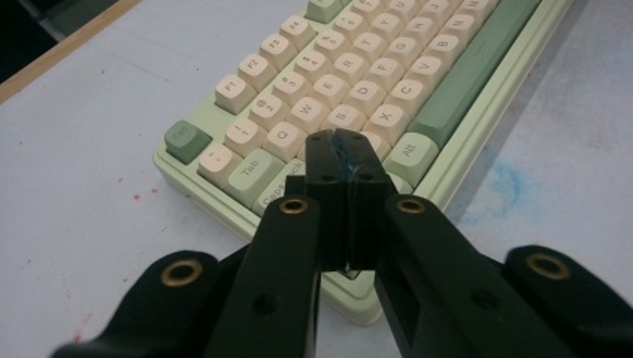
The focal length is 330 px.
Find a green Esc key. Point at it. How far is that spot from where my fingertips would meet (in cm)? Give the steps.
Where the fingertips would meet: pixel (331, 165), depth ≈ 10.8 cm
Green Esc key: pixel (185, 139), depth ≈ 16.4 cm
Forward = object depth - fingertip depth = 16.4 - 10.8 = 5.6 cm
Right of the fingertips ≈ -7.1 cm
Down from the fingertips ≈ -1.6 cm
Straight-line distance = √(forward² + right² + down²) = √(5.6² + (-7.1)² + (-1.6)²) = 9.2 cm
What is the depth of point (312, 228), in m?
0.071
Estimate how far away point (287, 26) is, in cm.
19.5
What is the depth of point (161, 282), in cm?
5.9
